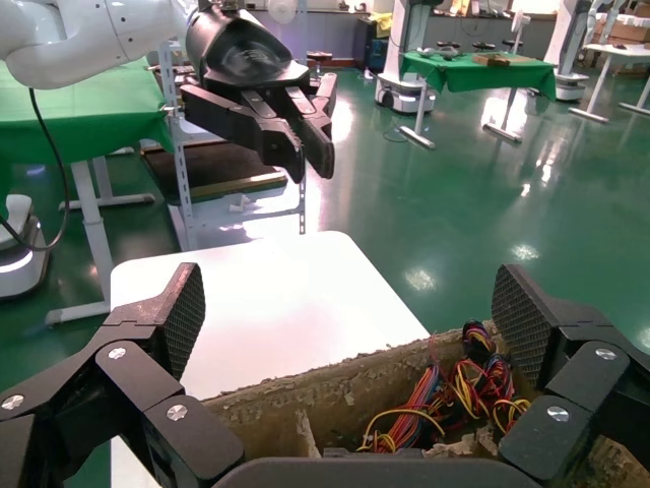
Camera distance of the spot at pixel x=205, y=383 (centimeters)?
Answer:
63 centimeters.
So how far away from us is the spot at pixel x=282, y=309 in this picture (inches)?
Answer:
31 inches.
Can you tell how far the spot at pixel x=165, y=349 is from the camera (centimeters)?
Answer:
11 centimeters.
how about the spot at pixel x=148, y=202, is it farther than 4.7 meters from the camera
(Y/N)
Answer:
N.
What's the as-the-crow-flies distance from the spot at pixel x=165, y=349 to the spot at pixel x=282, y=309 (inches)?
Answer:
26 inches.
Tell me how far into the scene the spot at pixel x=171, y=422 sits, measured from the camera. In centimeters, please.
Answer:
8 centimeters.
